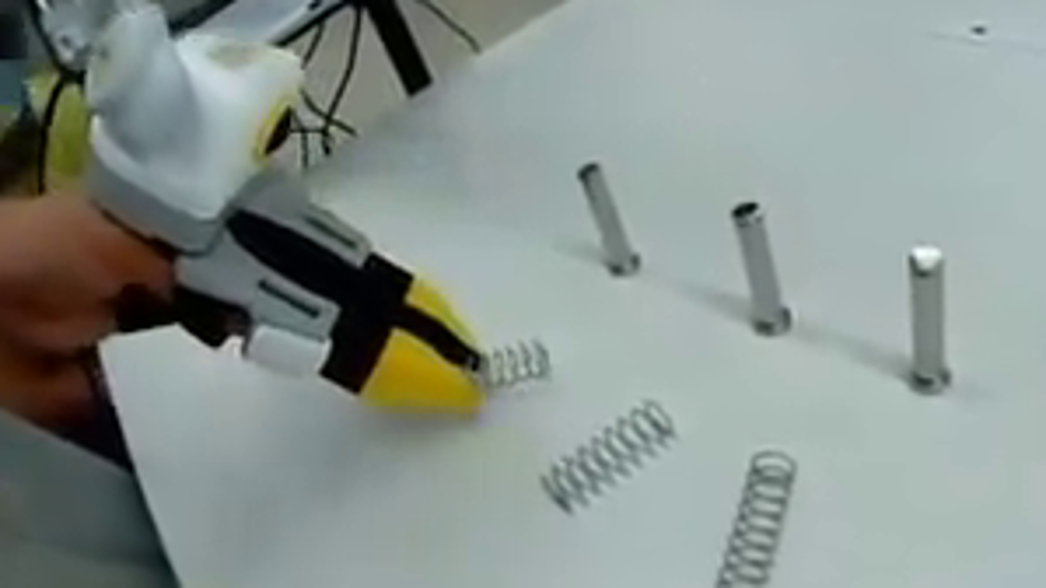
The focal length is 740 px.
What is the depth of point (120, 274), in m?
0.240
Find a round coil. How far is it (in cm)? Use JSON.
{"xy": [526, 362], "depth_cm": 34.1}
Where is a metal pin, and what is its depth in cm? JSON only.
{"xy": [767, 313], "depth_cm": 30.1}
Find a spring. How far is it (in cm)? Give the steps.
Position in the image: (645, 432)
Endpoints: (550, 497), (668, 415)
Size in pixels = sqrt((668 - 550)^2 + (497 - 415)^2) = 144 px
Actual size: about 5.6 cm
Distance = focal length * actual size / size in pixels = 740 * 5.6 / 144 = 28.8 cm
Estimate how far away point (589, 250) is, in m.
0.395
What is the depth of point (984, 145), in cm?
35.7
